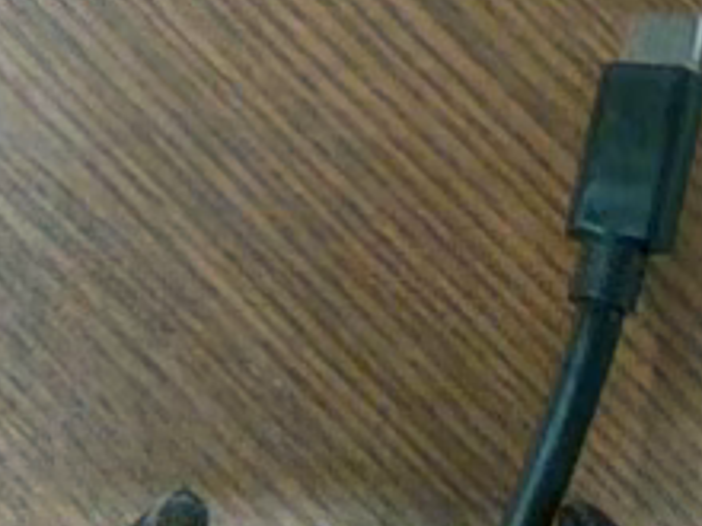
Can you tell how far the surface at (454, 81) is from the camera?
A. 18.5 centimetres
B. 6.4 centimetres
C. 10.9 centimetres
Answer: C
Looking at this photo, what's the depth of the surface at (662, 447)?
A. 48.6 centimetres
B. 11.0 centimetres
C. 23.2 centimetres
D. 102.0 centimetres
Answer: B
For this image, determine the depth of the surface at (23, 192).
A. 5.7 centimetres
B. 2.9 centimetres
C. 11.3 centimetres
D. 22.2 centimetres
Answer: C
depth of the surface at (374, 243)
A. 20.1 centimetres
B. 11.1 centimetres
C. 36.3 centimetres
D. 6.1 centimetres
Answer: B
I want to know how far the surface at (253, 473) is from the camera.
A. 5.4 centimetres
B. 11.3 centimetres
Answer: B
